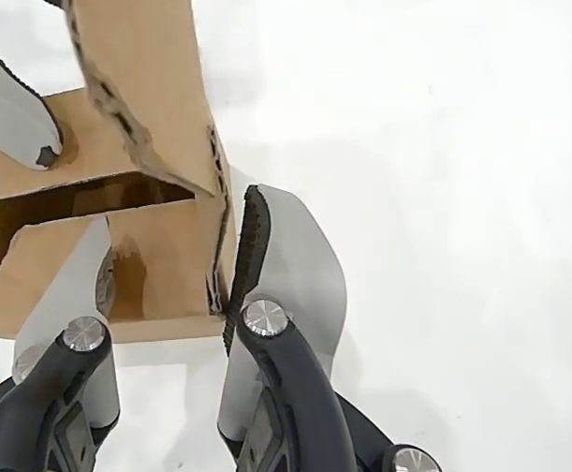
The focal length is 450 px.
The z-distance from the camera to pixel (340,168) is 21.2 cm.
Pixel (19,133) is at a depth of 11.9 cm.
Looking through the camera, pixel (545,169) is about 20.8 cm away.
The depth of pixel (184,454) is 18.5 cm.
